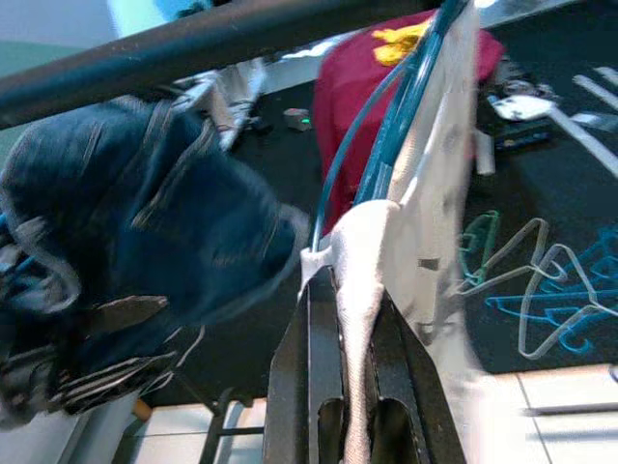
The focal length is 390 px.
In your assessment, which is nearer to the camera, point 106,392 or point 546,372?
point 106,392

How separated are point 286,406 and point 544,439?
943 mm

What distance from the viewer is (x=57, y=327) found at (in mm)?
274

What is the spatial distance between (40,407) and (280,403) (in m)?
0.271

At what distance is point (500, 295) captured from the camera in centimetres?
99.5

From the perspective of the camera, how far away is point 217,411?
3.175ft

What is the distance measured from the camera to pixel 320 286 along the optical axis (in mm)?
89

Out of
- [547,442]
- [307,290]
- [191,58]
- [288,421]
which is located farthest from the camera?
[547,442]

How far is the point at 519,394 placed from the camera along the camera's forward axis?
2.745 ft

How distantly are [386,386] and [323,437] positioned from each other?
0.014 meters

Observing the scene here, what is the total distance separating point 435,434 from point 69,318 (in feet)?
0.951

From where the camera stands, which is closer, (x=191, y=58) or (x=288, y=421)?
(x=288, y=421)

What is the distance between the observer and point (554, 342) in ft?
2.877

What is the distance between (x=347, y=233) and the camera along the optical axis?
9.9cm

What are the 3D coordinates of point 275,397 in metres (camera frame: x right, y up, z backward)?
(-0.006, -0.030, -0.069)

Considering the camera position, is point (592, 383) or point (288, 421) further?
point (592, 383)

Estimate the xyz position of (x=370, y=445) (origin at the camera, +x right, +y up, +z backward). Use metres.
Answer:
(0.011, -0.039, -0.070)

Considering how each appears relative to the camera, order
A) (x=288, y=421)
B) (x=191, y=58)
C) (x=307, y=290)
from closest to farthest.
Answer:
(x=288, y=421) < (x=307, y=290) < (x=191, y=58)

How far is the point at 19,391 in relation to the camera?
0.823 feet

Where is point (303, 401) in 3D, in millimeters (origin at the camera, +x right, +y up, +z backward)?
(-1, -30, -68)

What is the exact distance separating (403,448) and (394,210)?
56 millimetres

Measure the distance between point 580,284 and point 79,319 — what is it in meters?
1.059

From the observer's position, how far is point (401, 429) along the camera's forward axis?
2.56 inches
